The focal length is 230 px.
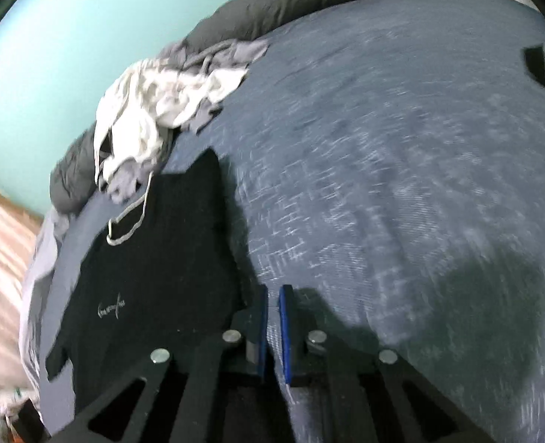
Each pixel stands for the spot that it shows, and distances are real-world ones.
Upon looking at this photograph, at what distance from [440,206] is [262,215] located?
0.121 m

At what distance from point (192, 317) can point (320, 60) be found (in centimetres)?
34.0

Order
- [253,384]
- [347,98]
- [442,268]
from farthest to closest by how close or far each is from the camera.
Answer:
1. [347,98]
2. [442,268]
3. [253,384]

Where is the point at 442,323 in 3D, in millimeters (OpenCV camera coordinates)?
(78, 45, 77)

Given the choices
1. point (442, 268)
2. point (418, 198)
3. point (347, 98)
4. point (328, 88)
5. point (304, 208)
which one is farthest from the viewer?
point (328, 88)

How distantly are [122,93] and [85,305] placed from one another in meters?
0.427

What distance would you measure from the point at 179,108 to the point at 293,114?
0.313 metres

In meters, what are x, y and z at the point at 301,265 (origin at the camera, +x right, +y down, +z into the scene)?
(0.017, 0.026, 0.135)

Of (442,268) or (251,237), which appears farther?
(251,237)

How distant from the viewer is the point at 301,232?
0.146 meters

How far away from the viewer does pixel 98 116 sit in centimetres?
41.6

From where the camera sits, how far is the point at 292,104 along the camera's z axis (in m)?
0.230

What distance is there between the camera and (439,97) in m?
0.129

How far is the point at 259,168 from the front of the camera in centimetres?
20.1

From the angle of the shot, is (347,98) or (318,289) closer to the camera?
(318,289)

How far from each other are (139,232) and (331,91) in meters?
0.282

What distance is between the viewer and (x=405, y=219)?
111 millimetres

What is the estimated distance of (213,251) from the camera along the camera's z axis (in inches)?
5.80

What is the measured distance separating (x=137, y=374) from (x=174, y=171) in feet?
1.030

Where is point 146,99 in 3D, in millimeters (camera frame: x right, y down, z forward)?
(-263, -261, 382)

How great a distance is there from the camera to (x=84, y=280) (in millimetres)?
308

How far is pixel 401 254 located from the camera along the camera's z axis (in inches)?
4.10

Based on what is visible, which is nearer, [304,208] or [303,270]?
[303,270]
